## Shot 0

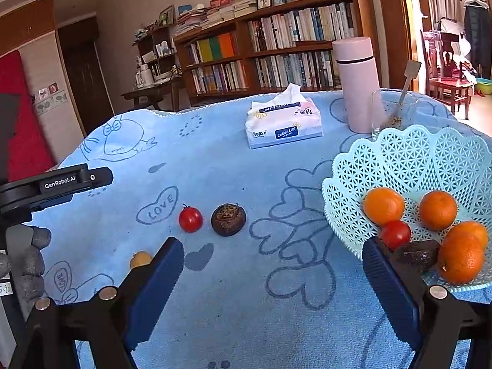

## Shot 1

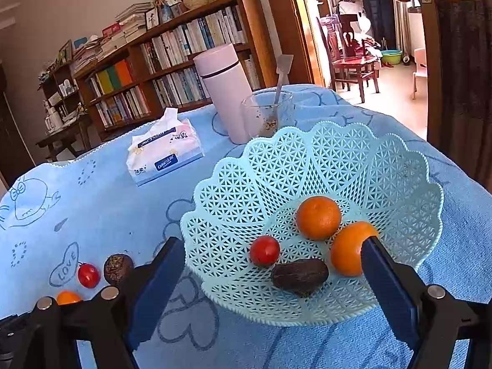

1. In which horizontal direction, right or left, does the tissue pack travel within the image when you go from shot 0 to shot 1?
left
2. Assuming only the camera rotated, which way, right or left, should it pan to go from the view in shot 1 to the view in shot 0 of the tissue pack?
left
